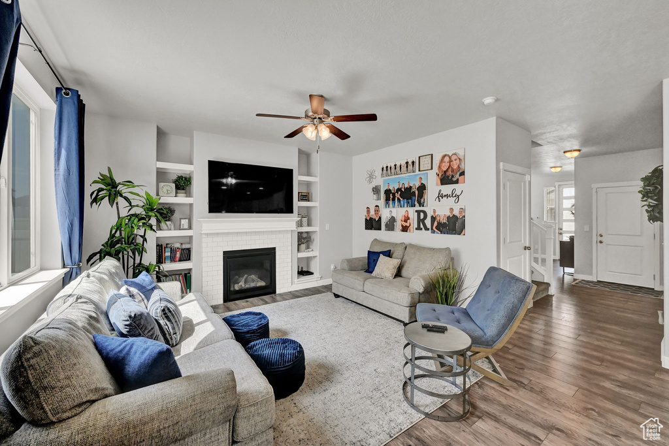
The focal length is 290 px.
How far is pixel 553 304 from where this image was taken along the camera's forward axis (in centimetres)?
441

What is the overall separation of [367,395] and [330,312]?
184cm

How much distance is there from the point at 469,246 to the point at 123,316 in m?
3.85

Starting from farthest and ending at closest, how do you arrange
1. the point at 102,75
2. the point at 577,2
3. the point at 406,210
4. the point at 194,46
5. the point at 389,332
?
the point at 406,210, the point at 389,332, the point at 102,75, the point at 194,46, the point at 577,2

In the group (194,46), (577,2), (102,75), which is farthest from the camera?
(102,75)

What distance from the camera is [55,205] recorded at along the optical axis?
2.79m

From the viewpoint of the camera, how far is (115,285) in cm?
244

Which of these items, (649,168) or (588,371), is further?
(649,168)

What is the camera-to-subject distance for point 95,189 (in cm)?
364

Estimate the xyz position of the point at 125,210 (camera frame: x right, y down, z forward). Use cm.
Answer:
(-274, -16, 380)

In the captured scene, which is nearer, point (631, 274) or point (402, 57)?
point (402, 57)

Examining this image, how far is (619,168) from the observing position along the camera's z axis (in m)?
5.54

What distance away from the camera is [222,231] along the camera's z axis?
14.4ft

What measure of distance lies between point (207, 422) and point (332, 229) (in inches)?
180

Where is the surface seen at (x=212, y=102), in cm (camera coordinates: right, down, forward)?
(-135, -133, 320)

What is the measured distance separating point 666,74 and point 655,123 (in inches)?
70.4

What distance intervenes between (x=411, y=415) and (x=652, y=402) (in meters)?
1.76

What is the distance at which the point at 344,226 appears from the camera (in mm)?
5879

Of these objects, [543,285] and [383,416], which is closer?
[383,416]

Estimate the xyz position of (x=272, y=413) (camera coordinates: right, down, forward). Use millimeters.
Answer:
(-313, 953, 1452)

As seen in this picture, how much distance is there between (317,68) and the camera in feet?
8.05

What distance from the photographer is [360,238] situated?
586 centimetres

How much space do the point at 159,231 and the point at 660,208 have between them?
6.12 m
